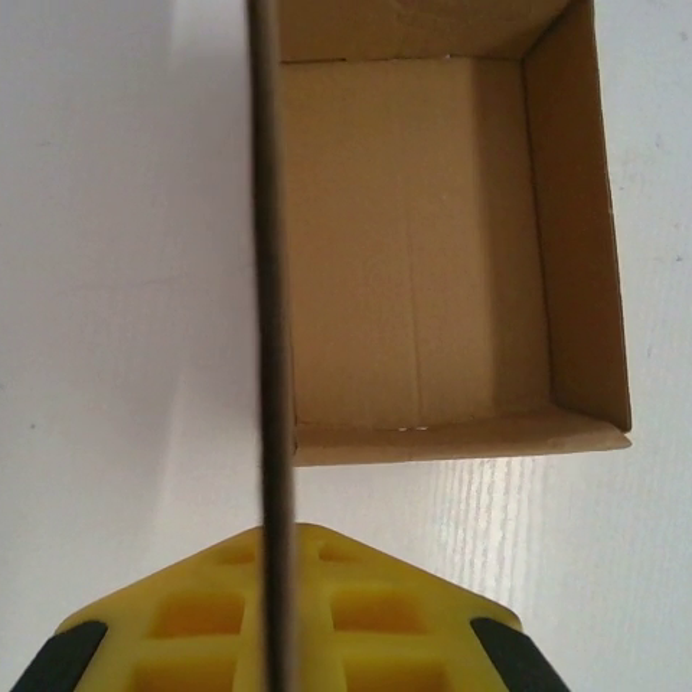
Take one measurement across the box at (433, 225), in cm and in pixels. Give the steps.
True span ≈ 12.1 cm
Edge pixels: (284, 233), (611, 217)
Span in the image = sqrt((611 - 284)^2 + (233 - 217)^2) = 327 px
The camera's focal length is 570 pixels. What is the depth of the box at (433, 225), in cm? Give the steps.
Distance = focal length * true span / span in the image = 570 * 12.1 / 327 = 21.1 cm
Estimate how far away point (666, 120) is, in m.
0.233
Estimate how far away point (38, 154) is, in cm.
20.5
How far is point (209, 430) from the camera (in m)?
0.213
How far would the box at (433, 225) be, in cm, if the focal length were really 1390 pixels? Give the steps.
Distance = focal length * true span / span in the image = 1390 * 12.1 / 327 = 51.4 cm
